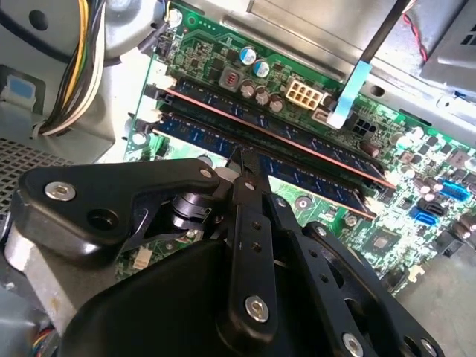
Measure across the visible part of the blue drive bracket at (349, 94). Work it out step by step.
Real size ≈ 3.7 cm
Edges: (332, 126), (367, 63)
Apparent size = √((367 - 332)² + (126 - 63)²) = 72 px
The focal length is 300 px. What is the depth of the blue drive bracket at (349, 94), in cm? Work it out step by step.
Distance from the camera = focal length · real size / apparent size = 300 · 3.7 / 72 = 15.4 cm
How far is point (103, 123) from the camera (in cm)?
19.0
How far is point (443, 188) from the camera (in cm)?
19.7
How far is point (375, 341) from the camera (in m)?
0.081
